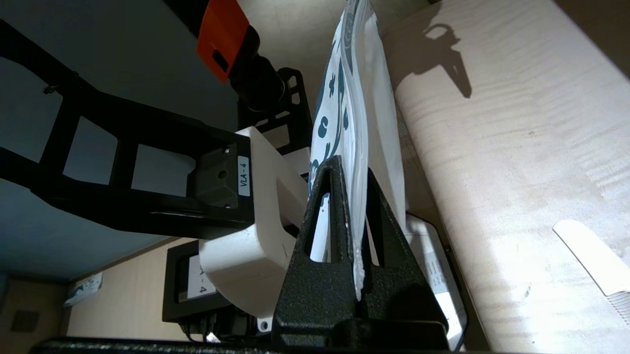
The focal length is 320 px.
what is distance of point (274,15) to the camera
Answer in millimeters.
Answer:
1902 mm
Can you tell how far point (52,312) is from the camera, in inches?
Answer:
63.5 in
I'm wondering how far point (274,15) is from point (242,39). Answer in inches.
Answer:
62.4 in
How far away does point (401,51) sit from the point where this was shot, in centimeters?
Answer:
45.1 cm
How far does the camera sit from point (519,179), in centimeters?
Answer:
31.4 cm
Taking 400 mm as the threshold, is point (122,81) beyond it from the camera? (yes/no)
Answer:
yes
